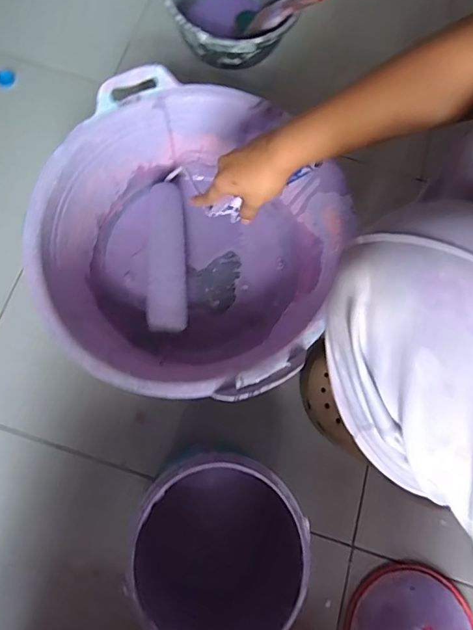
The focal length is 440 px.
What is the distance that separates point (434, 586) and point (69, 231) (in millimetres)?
706

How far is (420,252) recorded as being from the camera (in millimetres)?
228

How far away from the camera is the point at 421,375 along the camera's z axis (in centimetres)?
23.9

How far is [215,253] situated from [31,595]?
52.7 cm

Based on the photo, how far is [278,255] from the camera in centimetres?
72.6

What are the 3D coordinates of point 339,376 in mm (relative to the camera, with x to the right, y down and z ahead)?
(69, 38, 306)

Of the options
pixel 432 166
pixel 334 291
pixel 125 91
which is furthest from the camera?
pixel 432 166

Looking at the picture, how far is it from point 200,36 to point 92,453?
0.677 metres

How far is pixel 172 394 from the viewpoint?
20.21 inches

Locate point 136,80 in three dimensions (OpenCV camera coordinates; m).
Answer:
(-0.137, -0.324, 0.554)

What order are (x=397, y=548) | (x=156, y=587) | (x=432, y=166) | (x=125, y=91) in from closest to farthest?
(x=156, y=587) < (x=125, y=91) < (x=397, y=548) < (x=432, y=166)

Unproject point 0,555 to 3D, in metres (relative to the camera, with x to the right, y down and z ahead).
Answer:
(-0.317, 0.313, 0.630)

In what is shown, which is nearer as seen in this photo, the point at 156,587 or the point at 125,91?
the point at 156,587

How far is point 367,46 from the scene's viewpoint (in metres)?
0.969

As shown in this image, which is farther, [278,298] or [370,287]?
[278,298]

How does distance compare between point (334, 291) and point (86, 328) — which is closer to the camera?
point (334, 291)

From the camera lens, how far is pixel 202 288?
0.708 m

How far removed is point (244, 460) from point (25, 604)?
37.3 cm

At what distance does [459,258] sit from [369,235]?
0.176 ft

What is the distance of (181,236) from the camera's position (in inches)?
25.25

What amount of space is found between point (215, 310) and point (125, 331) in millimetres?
143

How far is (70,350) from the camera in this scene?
513 mm

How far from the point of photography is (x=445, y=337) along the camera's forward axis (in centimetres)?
22.5
